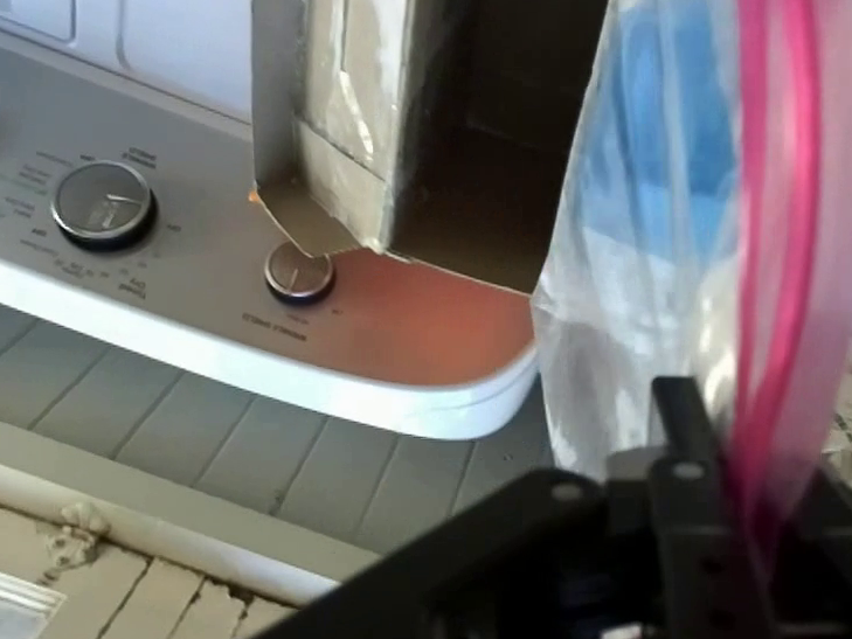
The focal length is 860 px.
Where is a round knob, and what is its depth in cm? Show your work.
Location: (104, 202)
Opposite edges: (52, 205), (156, 205)
Span in the image = 156 - 52 = 104 px
Real span ≈ 7.2 cm
Distance = focal length * real span / span in the image = 860 * 7.2 / 104 = 59.5 cm
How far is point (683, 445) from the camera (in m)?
0.137
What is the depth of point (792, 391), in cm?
12.9
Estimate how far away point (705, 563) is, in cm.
9.8
